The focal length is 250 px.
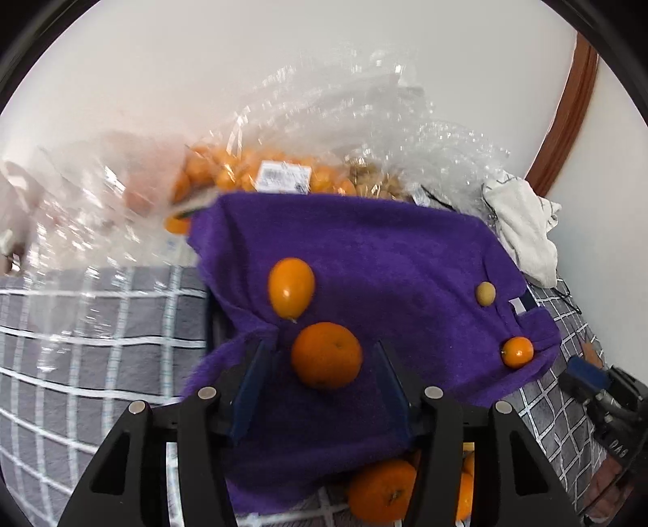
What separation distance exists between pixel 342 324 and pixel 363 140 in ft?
0.85

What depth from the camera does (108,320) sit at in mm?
133

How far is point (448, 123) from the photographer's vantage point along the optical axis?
28.6 cm

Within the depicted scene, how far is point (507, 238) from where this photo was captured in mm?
311

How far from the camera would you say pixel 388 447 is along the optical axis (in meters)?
0.10

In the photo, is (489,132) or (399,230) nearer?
(399,230)

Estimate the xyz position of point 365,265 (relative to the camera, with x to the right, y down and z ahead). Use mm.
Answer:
(42, -14, 224)

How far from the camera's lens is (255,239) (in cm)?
20.5

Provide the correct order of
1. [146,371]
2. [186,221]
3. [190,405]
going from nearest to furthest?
[190,405] → [146,371] → [186,221]

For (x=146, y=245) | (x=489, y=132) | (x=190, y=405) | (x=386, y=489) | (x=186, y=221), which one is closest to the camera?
(x=190, y=405)

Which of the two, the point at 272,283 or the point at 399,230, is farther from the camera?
the point at 399,230

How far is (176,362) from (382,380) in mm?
125

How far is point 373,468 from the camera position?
103 mm

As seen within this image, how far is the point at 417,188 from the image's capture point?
11.47 inches

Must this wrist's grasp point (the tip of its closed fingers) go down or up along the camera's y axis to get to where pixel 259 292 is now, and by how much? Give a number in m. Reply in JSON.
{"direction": "up", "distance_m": 0.026}

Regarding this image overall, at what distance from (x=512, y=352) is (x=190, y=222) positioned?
333mm

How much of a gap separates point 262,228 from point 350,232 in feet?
0.28

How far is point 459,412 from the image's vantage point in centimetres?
6.4

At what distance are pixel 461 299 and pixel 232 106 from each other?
0.35 m

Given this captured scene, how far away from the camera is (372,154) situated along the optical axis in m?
0.30

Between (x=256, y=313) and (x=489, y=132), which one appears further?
(x=489, y=132)

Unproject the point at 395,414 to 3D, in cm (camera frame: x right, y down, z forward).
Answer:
(2.8, 4.9, 7.9)

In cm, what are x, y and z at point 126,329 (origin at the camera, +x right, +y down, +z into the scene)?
(-13.8, 3.4, 13.5)

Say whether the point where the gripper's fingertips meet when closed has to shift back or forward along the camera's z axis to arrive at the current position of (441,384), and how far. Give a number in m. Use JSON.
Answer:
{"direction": "forward", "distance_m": 0.032}

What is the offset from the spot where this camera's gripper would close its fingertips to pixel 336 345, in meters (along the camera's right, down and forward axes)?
(0.009, 0.001, 0.005)

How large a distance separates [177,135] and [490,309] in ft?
1.43

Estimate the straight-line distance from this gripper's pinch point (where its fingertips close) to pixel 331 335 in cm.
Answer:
1.2
